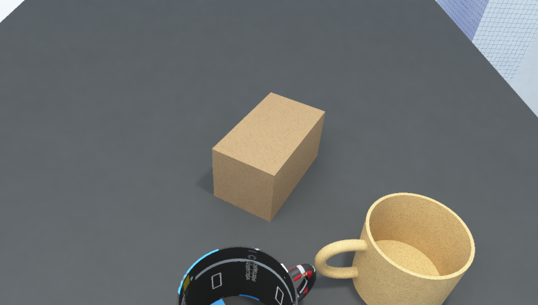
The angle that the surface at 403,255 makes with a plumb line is 90 deg.
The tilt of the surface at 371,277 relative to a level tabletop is 89 deg.
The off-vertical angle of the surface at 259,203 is 0 deg.
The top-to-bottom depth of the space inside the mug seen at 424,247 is 6.7 cm.
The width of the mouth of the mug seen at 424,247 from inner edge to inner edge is 8.5 cm.
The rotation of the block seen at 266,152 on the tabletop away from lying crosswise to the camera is 61 deg.
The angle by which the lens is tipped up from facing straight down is 49 deg.
